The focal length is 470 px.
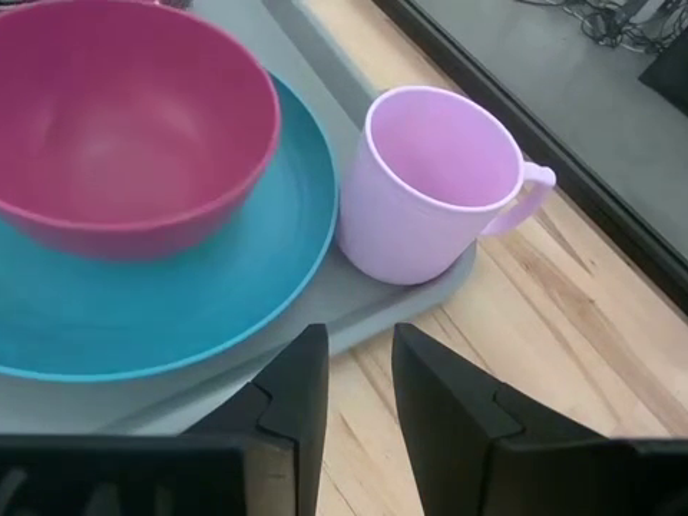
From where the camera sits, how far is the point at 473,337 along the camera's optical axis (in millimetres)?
298

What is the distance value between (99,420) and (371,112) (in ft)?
0.661

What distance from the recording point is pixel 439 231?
241 millimetres

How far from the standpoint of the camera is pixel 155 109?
0.277 m

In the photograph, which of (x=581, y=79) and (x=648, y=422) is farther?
(x=581, y=79)

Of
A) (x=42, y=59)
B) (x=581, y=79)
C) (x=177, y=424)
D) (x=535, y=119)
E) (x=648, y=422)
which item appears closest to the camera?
(x=177, y=424)

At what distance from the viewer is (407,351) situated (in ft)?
0.296

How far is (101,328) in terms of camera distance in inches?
8.94

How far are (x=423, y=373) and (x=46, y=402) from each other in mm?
205

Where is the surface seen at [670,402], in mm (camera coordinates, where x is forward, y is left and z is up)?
(315, -213, -94)

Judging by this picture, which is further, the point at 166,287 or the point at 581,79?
the point at 581,79

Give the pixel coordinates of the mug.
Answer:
[430,187]

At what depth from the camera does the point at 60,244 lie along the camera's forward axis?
0.198 metres

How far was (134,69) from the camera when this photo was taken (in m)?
0.263

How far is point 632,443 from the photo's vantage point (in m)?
0.038

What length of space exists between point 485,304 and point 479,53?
220.2 centimetres

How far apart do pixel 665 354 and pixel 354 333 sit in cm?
23.3

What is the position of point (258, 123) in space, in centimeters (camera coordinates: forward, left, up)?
(24.6, 4.6, 7.1)
